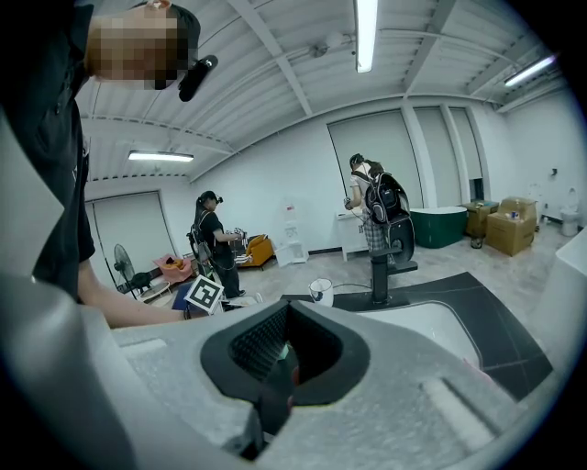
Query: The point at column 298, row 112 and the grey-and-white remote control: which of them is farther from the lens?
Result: I don't see any grey-and-white remote control in this image.
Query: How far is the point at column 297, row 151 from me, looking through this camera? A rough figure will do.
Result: Approximately 2.5 meters.
